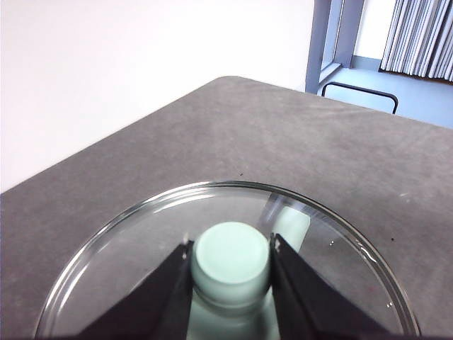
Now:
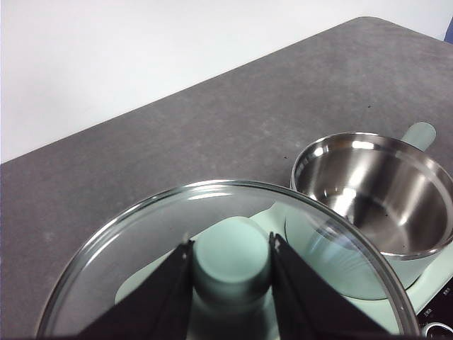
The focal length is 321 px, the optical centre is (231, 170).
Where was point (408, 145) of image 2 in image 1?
hidden
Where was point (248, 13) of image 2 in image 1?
[78, 87]
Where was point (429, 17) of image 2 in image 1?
[287, 69]
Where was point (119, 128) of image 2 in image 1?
out of view
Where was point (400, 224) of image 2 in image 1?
out of view
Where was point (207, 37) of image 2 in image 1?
[23, 123]
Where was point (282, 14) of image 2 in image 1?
[126, 84]
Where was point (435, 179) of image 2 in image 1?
hidden
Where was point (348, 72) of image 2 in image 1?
[214, 137]
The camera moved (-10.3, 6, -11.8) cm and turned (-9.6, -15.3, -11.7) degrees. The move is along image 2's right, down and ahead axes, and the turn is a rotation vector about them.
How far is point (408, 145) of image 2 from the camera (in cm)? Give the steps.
In image 1: hidden, so can't triangulate
Depth by eye ~ 35.0 cm
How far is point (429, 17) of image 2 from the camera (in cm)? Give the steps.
In image 1: (287, 69)
Lens distortion: small
Corrected for the turn = (287, 69) rotated by (9.6, 15.3, 11.7) degrees = (420, 18)
Parallax in x = 420 - 429 = -9 px, too small to triangulate
Depth by eye ~ 113.0 cm
